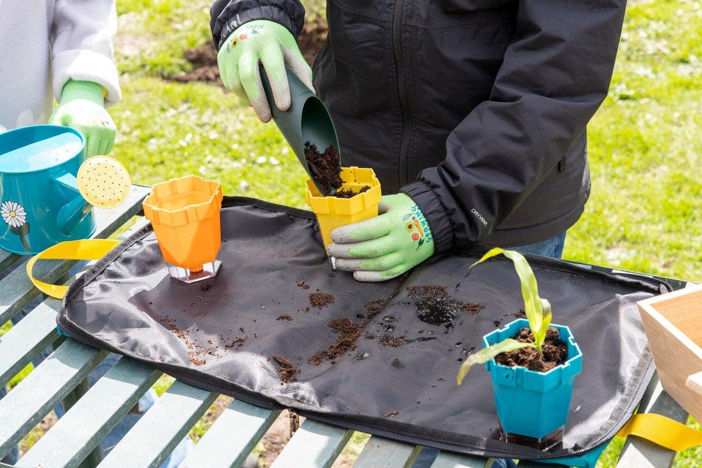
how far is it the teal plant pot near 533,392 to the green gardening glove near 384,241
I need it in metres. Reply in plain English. About 0.295 m.
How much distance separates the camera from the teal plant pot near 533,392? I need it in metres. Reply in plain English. About 0.914 m.
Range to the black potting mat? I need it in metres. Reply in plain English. The camera is 1.097 m from the black potting mat.
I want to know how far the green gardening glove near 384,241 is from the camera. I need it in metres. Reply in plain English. The depth is 1.153 m.
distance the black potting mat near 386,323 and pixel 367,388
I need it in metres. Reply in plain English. Looks like 0.100 m.
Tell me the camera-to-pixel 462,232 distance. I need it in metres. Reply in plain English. That's 1.186 m.
